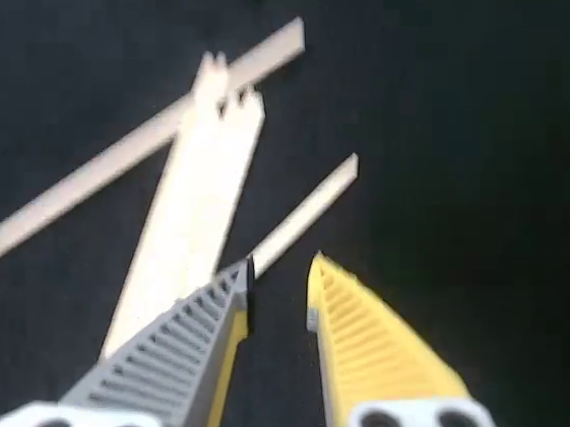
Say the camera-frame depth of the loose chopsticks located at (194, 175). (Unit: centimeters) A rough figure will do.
Approximately 22 centimeters.

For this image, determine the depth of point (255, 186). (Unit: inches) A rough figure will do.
The camera is 9 inches from point (255, 186).

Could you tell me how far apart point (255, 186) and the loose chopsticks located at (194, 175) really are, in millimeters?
Close to 30 millimeters.

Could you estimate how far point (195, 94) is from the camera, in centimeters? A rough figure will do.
It's 23 centimeters away.

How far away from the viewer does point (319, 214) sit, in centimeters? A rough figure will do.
It's about 22 centimeters away.

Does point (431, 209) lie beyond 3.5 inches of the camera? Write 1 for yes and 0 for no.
1

